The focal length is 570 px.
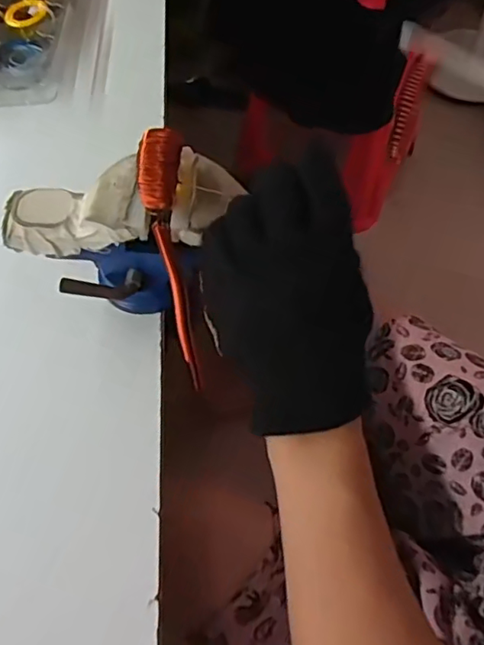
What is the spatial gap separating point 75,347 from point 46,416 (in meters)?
0.07

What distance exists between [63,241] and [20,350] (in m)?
0.18

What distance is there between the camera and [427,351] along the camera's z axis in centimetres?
57.2

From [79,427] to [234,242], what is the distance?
0.882ft

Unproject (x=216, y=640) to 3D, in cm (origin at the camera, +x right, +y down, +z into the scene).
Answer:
(-2.0, 21.0, 41.1)

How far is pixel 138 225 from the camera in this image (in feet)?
0.98

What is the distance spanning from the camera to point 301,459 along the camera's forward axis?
0.29 metres

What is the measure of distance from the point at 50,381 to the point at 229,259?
26.7 centimetres

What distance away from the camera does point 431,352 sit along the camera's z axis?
571 mm

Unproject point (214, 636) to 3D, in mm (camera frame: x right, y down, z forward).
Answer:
(-22, 208, 411)

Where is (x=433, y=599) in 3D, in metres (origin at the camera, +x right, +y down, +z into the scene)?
(0.132, 0.192, 0.440)

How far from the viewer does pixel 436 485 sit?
551mm

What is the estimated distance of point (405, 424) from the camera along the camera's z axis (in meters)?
0.56

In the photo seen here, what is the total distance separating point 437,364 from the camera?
22.11 inches

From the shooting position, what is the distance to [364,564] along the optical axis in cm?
27.6

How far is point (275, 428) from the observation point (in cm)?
29.1
